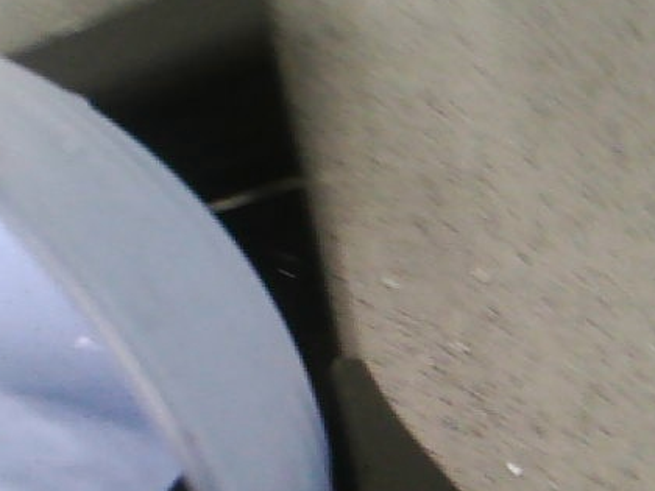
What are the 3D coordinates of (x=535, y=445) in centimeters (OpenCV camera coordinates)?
(8.0, 7.6, 30.0)

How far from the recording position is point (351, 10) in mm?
369

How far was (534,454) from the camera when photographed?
299 millimetres

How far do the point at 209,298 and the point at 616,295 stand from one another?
0.809 feet

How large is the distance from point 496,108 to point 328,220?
0.089 meters

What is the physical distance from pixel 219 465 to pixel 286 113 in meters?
0.302

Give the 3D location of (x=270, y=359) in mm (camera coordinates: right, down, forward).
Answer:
(-7, 14, 96)

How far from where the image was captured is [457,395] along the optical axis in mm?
310

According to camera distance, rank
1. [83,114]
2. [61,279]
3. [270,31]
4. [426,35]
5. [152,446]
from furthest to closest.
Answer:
[270,31] > [426,35] > [152,446] > [83,114] > [61,279]

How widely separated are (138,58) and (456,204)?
0.634 feet

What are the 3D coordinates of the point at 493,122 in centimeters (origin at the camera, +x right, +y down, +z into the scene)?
(7.2, -5.3, 33.1)

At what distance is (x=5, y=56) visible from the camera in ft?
1.440

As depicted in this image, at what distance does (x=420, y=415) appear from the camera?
0.313 metres

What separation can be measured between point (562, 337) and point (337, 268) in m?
0.098

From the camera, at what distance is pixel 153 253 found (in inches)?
3.32

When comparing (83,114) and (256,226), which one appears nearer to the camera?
(83,114)

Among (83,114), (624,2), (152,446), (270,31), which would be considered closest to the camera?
(83,114)

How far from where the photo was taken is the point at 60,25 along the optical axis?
43.1 cm

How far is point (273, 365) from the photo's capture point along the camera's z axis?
0.096 m

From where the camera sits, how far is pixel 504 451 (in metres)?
0.302

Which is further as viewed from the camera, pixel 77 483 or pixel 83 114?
pixel 77 483

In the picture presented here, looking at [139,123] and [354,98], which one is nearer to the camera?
[354,98]

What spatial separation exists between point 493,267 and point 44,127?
9.85 inches
